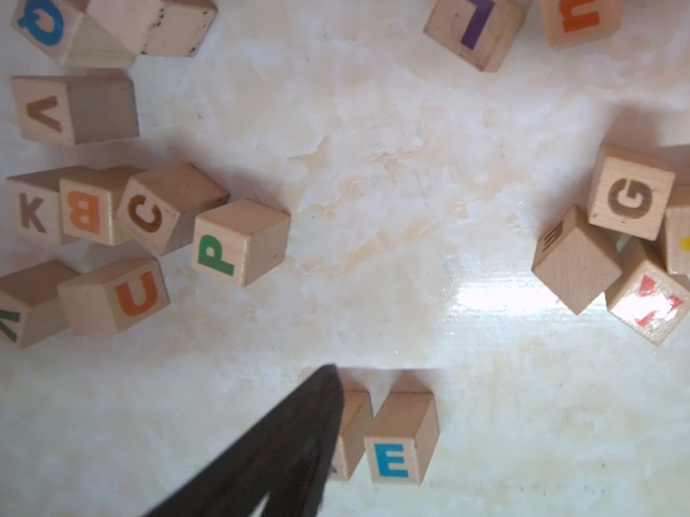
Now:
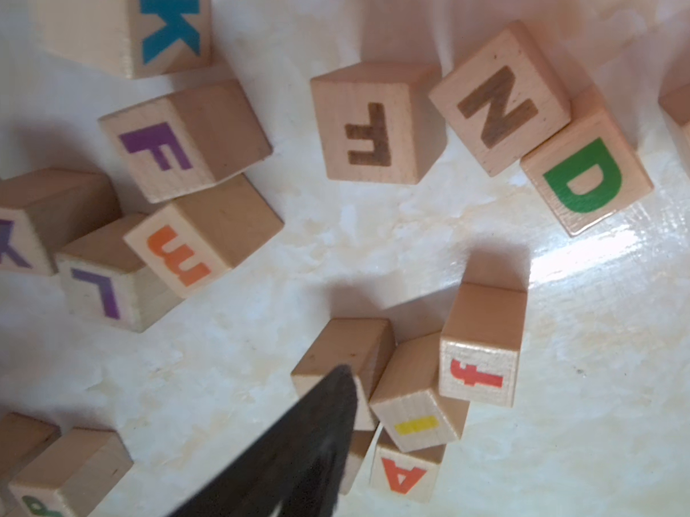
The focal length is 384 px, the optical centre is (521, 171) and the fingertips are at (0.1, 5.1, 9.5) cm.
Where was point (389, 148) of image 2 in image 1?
out of view
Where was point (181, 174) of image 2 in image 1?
out of view
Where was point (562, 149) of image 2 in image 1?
out of view
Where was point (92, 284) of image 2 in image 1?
[472, 5]
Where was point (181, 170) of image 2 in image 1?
out of view
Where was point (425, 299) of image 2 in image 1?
out of view
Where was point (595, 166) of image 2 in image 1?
out of view
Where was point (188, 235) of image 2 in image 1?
out of view
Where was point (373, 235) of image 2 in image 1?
out of view
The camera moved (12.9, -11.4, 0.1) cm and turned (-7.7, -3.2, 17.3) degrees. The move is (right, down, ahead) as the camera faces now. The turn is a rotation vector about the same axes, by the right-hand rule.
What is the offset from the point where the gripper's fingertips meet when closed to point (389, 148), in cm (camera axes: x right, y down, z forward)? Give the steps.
Same point in image 1: out of view, so can't triangulate
Depth ≈ 11.3 cm
Right of the camera = (x − centre x) × depth / focal length = (389 − 521) × 11.3 / 384 = -3.9 cm
Down from the camera = (y − centre y) × depth / focal length = (148 − 171) × 11.3 / 384 = -0.7 cm
From the fingertips = (right, down, depth) − fingertips = (-3.9, -0.7, 11.3) − (0.1, 5.1, 9.5) = (-4.0, -5.8, 1.8) cm
Between the fingers? no
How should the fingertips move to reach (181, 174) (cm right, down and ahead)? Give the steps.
Same point in image 1: out of view, so can't triangulate
Depth ≈ 12.5 cm
Right of the camera = (x − centre x) × depth / focal length = (181 − 521) × 12.5 / 384 = -11.1 cm
Down from the camera = (y − centre y) × depth / focal length = (174 − 171) × 12.5 / 384 = 0.1 cm
From the fingertips = (right, down, depth) − fingertips = (-11.1, 0.1, 12.5) − (0.1, 5.1, 9.5) = (-11.2, -5.0, 3.0) cm
Between the fingers? no
